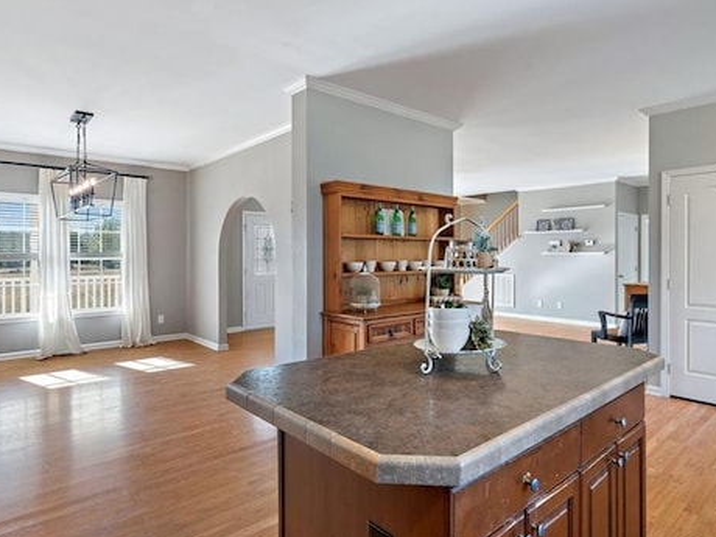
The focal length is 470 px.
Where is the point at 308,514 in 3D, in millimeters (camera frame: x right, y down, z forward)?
(-148, 737, 1432)

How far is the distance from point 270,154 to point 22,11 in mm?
2995

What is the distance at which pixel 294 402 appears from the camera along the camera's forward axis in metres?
1.37

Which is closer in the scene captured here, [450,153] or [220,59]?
[220,59]

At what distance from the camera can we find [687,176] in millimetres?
4174

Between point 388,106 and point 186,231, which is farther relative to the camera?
point 186,231

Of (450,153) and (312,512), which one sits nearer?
(312,512)

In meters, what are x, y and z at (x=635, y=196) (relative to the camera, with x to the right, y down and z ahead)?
(5.33, -1.39, 9.02)

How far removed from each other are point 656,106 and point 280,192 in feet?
12.4

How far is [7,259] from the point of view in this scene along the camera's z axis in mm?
5810

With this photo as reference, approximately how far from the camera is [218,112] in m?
4.49

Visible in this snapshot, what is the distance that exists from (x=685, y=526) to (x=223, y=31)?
3.72m

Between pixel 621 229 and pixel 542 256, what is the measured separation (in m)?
1.48

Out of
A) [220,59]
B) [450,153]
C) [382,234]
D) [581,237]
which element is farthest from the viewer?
[581,237]

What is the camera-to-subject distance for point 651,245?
445 centimetres

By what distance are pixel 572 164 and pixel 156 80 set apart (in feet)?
19.7

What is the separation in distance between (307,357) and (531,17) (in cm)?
279

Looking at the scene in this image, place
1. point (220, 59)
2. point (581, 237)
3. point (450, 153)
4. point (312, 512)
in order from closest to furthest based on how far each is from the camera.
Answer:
1. point (312, 512)
2. point (220, 59)
3. point (450, 153)
4. point (581, 237)

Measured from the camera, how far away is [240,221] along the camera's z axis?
798 cm

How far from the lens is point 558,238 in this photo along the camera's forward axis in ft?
30.0

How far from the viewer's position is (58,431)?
359 centimetres

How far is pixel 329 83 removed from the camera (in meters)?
3.71

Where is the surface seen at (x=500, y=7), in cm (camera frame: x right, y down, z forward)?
(79, -146, 257)
